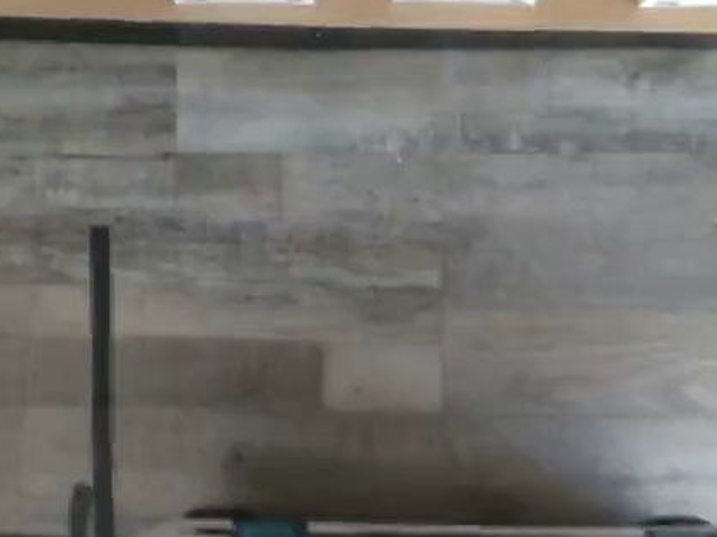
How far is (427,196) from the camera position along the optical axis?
0.951 meters

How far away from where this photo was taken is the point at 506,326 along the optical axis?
93.9cm

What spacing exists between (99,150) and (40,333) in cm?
17.9

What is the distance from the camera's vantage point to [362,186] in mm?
953

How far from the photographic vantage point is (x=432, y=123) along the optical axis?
0.957 meters

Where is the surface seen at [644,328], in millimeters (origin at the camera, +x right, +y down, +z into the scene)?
(258, 54, 938)

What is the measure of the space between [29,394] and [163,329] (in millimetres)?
138

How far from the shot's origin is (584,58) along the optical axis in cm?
96.0

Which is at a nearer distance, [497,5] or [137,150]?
[497,5]

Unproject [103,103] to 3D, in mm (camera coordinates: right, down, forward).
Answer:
(-238, -154, 964)

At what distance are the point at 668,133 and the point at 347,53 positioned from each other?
0.301m

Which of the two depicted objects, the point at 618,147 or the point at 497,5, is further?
the point at 618,147

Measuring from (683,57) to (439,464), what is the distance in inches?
16.96

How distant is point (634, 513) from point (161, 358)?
0.452 meters

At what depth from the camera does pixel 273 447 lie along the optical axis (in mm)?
935

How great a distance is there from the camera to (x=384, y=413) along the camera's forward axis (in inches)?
36.80

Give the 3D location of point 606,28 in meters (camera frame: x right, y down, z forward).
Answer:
(0.209, -0.202, 0.891)

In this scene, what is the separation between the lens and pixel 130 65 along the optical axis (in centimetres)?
96.7

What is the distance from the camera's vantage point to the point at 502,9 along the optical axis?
2.907 feet

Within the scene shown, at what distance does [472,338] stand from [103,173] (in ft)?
1.228
